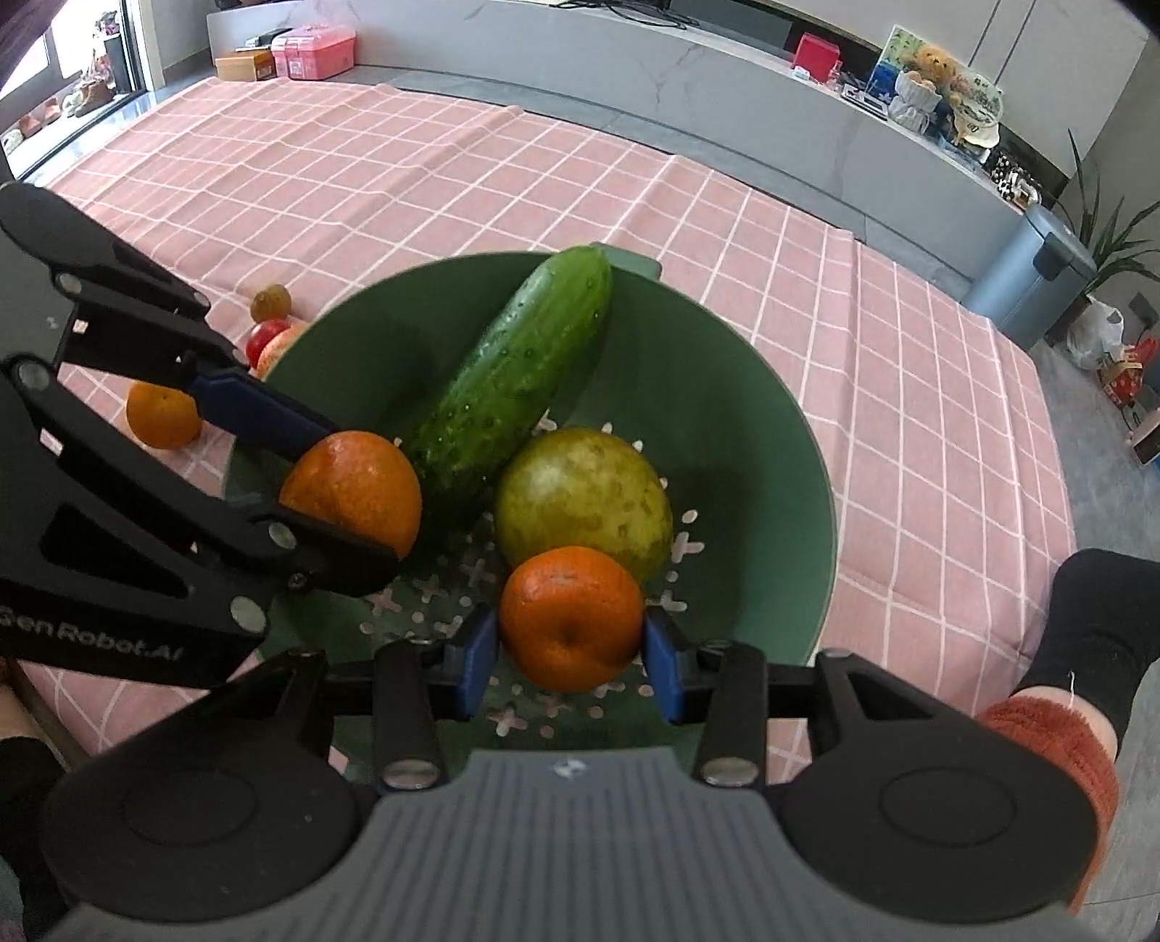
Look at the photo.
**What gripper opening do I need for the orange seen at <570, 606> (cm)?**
Roughly 3.7cm.

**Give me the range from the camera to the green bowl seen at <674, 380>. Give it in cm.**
It's 21.9cm away.

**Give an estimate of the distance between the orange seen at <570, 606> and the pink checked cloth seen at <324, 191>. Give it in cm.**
They're about 38.0cm apart.

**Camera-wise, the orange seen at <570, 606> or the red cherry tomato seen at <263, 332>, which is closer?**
The orange, by the look of it.

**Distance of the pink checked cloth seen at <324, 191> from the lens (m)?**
It's roughly 0.340m from the lens.

